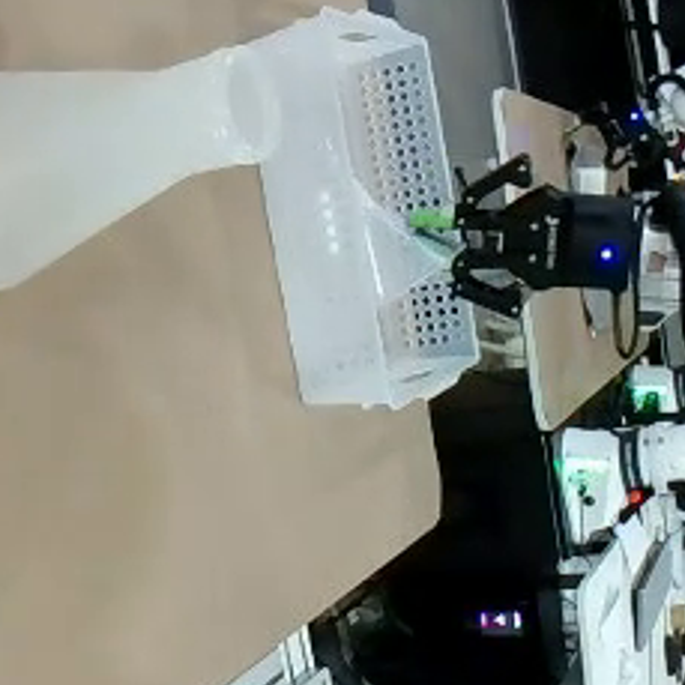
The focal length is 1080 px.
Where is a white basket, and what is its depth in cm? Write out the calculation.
Position in the image: (348, 354)
Edge pixels: (329, 10), (392, 405)
Span in the image = √((392 - 329)² + (405 - 10)²) = 400 px
Real span ≈ 28.3 cm
Distance from the camera = focal length × real span / span in the image = 1080 × 28.3 / 400 = 76.4 cm
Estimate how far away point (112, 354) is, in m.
0.574
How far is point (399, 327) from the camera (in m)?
0.943
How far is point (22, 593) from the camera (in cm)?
48.9
